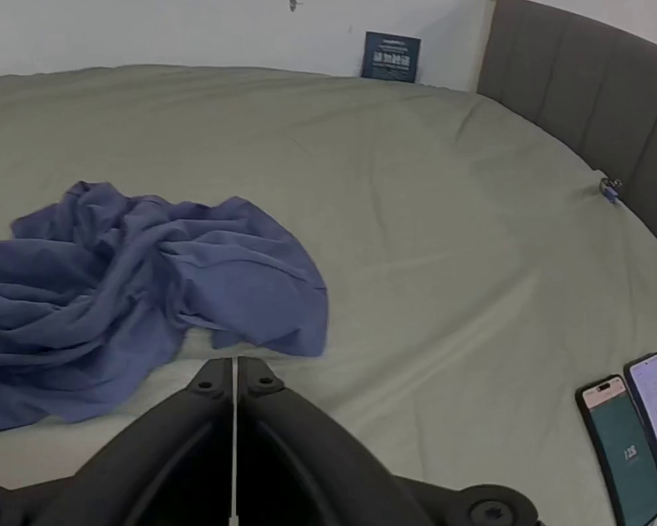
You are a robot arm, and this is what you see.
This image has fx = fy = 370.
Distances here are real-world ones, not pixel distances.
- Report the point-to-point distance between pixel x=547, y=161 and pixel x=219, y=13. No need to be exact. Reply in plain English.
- Between pixel x=547, y=161 and pixel x=219, y=13, the distance is 877 millimetres.
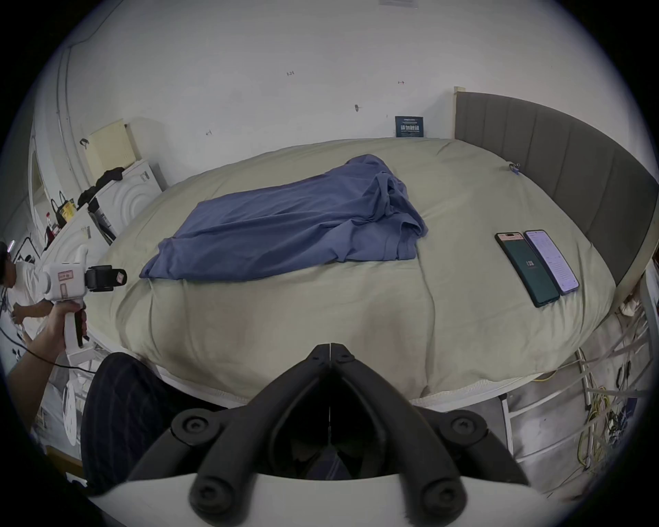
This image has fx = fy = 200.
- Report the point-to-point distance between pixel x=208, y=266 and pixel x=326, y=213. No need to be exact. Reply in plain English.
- Between pixel x=208, y=266 and pixel x=326, y=213, the distance is 250 millimetres.
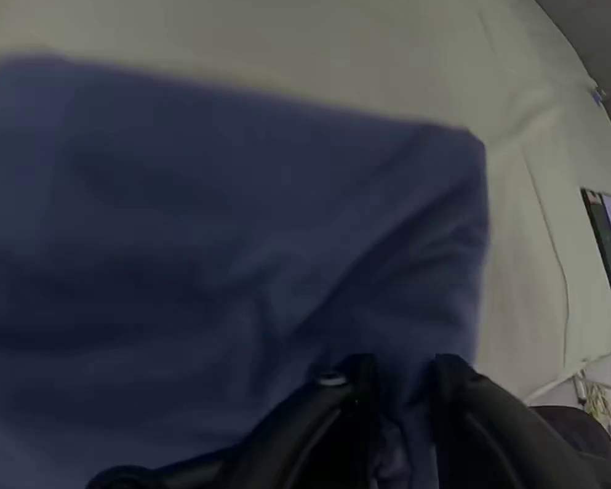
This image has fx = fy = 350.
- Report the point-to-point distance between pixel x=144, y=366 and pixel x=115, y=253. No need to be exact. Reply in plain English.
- Between pixel x=144, y=366 and pixel x=115, y=253, the distance is 50 millimetres.
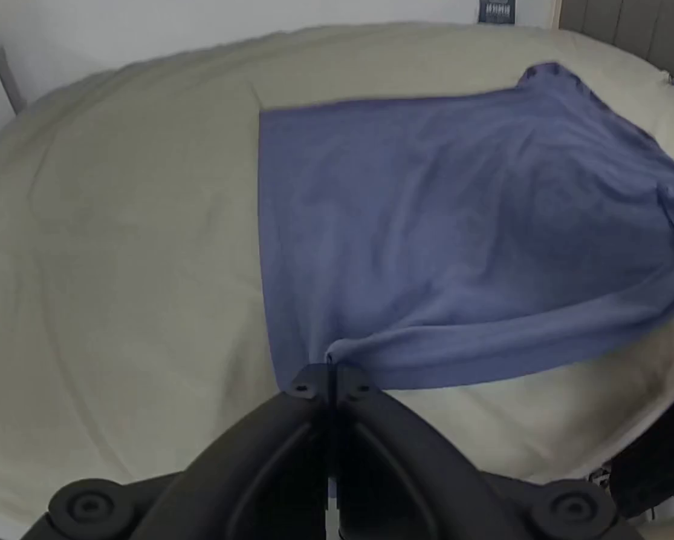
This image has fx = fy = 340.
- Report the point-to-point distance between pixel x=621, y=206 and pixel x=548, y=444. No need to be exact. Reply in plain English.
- Between pixel x=621, y=206 and pixel x=548, y=444, the distance is 295 millimetres.
